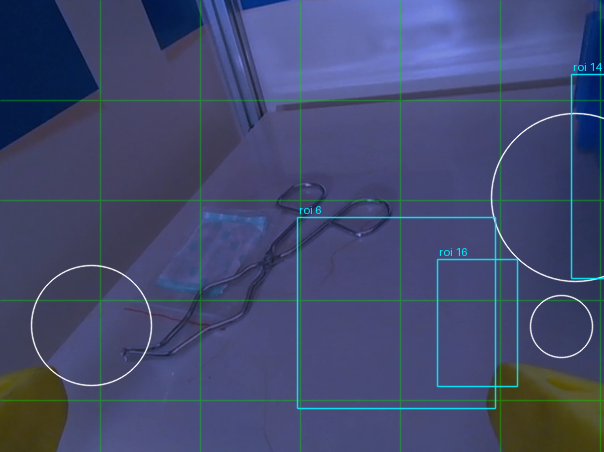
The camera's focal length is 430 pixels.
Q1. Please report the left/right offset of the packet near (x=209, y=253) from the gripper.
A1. Left 5.2 cm

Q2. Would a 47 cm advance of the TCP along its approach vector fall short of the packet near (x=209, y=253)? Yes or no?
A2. No

